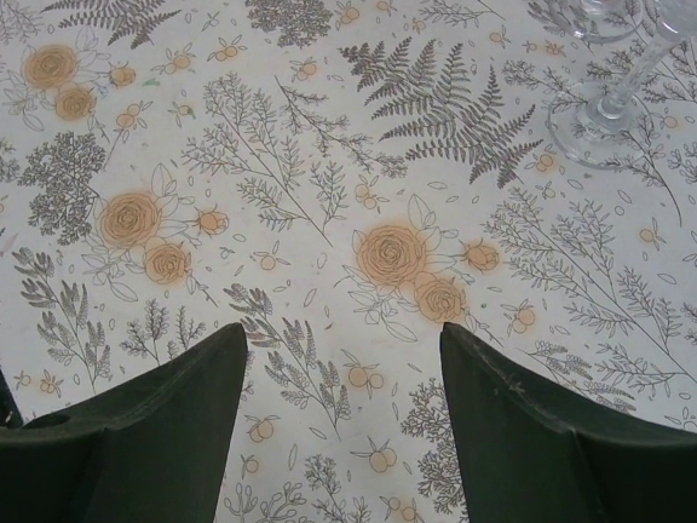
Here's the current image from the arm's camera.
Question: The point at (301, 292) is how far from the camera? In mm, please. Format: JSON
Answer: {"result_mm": 291}

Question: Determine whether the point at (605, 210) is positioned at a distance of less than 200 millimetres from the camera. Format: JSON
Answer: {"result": false}

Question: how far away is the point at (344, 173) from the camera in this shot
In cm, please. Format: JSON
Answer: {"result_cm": 31.7}

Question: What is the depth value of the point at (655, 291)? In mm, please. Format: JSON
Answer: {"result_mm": 287}

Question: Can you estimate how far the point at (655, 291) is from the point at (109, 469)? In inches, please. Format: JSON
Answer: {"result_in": 12.3}

